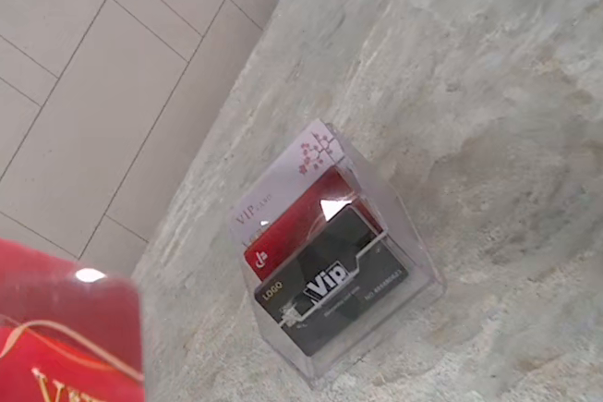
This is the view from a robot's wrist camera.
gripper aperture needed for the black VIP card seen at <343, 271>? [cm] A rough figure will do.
5 centimeters
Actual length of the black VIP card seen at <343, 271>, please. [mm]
84 millimeters or so.
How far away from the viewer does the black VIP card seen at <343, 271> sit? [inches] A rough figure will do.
It's about 15 inches away.
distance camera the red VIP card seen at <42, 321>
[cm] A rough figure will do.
It's 14 centimeters away.
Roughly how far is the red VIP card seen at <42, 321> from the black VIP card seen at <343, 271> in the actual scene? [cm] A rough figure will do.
Roughly 26 centimeters.
